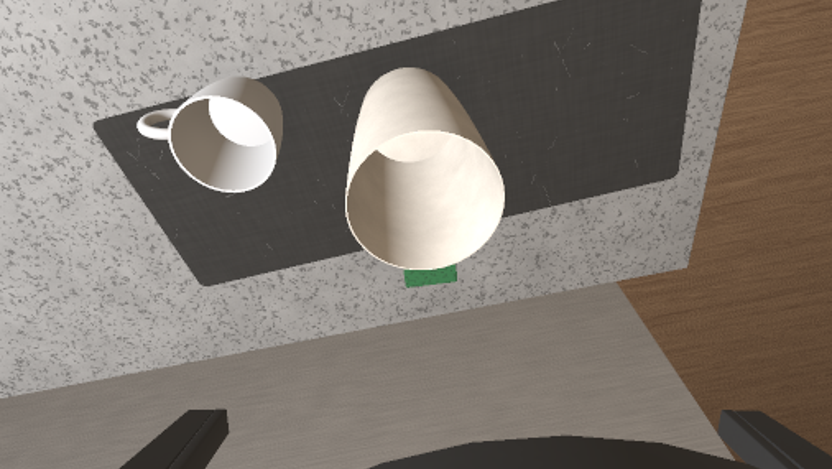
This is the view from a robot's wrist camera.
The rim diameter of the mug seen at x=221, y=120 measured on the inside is 8.4 centimetres.
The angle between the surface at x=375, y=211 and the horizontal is 89°.
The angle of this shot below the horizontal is 56°.
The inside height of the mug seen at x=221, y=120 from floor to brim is 8.3 centimetres.
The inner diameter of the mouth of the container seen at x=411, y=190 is 11.3 centimetres.
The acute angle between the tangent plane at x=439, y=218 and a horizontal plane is 88°.
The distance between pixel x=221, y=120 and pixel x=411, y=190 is 20.5 centimetres.
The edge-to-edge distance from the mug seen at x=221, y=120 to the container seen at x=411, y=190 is 6.6 centimetres.
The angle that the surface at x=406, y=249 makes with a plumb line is 0°.
